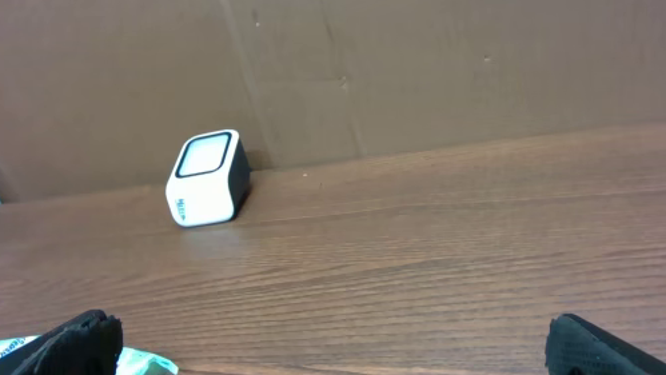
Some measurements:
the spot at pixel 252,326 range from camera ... 0.383 metres
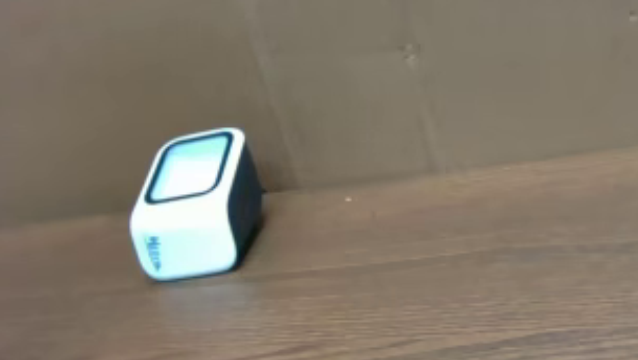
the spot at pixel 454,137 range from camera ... 0.632 metres
